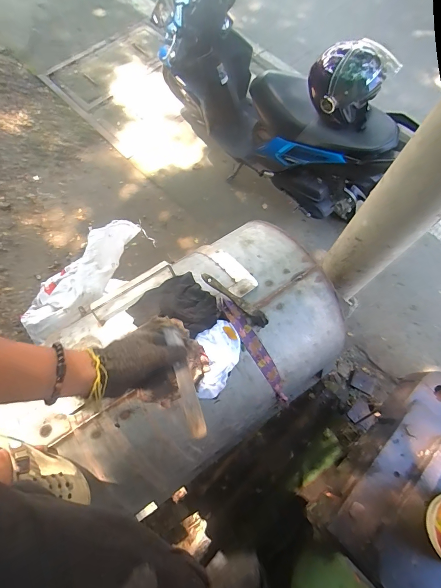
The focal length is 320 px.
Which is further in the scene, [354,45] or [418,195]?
[354,45]

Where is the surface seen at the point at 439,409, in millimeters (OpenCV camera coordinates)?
(566, 297, 831)

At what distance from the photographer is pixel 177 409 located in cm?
65.9

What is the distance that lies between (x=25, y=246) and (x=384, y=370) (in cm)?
226.9

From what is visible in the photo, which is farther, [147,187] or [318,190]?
[147,187]

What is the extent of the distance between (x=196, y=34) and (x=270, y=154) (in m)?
0.69

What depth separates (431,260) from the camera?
2137 mm

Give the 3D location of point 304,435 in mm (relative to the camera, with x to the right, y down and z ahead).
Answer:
(391, 656, 1491)

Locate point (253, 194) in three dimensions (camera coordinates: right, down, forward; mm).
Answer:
(221, -667, 2164)

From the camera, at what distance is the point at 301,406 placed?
1.64m

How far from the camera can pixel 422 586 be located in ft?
2.15

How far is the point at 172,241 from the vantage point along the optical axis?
2.36 meters

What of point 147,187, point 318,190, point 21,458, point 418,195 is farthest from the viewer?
point 147,187

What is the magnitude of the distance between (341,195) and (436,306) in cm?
93.9

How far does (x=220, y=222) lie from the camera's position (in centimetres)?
234.3

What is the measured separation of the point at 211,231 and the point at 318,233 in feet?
2.48

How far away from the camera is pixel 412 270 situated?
7.076ft

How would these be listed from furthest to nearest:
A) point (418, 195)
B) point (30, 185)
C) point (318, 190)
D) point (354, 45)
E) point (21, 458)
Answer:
point (30, 185) > point (318, 190) > point (354, 45) > point (418, 195) > point (21, 458)

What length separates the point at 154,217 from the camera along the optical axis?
234.1 centimetres

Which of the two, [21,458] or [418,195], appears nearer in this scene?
[21,458]

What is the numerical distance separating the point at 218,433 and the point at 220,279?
0.35 meters

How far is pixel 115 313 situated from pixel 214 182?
175.4 centimetres

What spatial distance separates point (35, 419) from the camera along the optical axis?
65.4 centimetres
